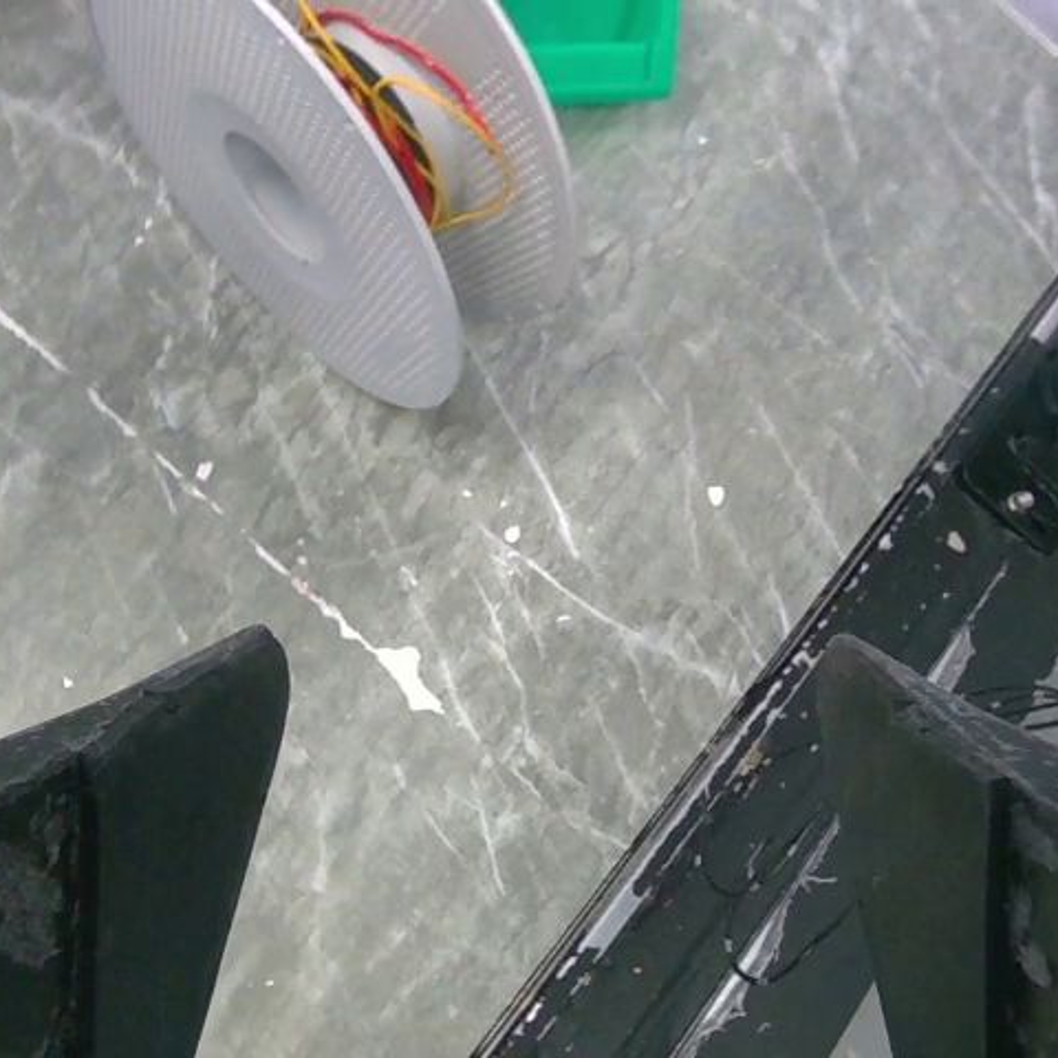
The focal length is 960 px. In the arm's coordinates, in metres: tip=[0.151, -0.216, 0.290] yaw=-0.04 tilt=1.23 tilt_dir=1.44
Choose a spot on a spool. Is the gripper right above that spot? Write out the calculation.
Spool: at (347, 296)
Spot straight below the gripper: (414, 781)
Gap right in the image ≈ -0.044 m
Gap up in the image ≈ 0.178 m
Image right, in the arm's axes = (cos(yaw), sin(yaw)) = (cos(-0.04), sin(-0.04)) = (0.999, -0.040)
Image up, in the arm's axes = (-sin(yaw), cos(yaw)) = (0.040, 0.999)
Move = gap right · image right + gap up · image up = -0.044 · (0.999, -0.040) + 0.178 · (0.040, 0.999) = (-0.037, 0.180) m
Target = tip + move = (0.151, -0.216) + (-0.037, 0.180) = (0.114, -0.036) m
Length of the move = √((-0.037)² + 0.180²) = 0.184 m
Lined up (within 0.02 m)? 0.184 ≥ 0.02, so no
